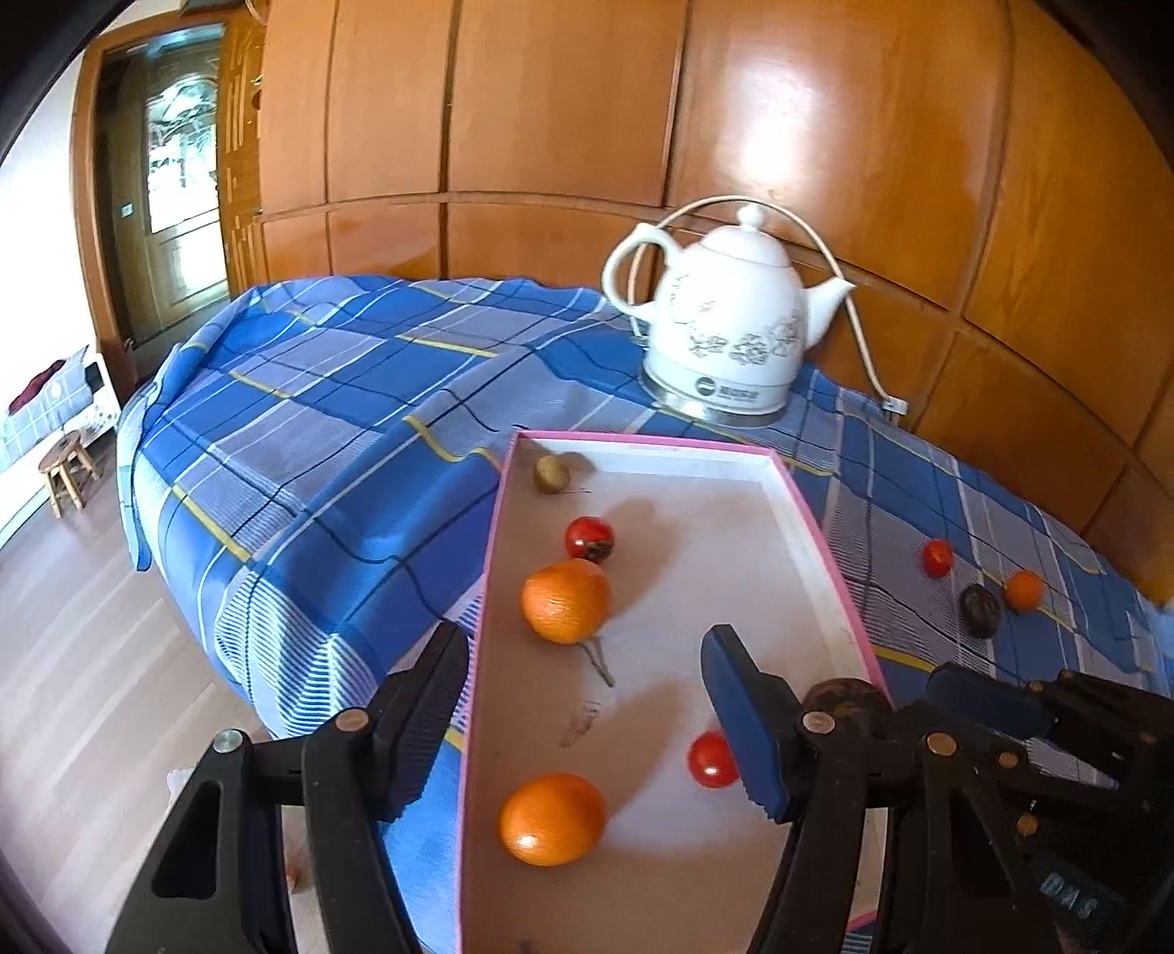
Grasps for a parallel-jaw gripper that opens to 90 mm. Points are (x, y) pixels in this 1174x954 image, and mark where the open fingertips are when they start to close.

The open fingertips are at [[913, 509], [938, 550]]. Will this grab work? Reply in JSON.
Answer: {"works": false, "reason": "finger_hits_object"}

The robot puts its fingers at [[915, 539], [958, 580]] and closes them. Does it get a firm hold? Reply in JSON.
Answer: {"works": true}

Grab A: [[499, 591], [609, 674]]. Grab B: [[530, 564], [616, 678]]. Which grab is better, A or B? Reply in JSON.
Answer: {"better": "B", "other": "blocked"}

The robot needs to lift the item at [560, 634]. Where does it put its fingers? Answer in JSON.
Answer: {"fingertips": [[542, 562], [596, 682]]}

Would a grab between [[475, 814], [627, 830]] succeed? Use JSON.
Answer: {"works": false, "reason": "blocked"}

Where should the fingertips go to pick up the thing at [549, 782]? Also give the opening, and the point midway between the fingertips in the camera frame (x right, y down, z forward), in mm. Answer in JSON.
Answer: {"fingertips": [[539, 901], [556, 749]], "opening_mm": 66, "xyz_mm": [-14, 120, 143]}

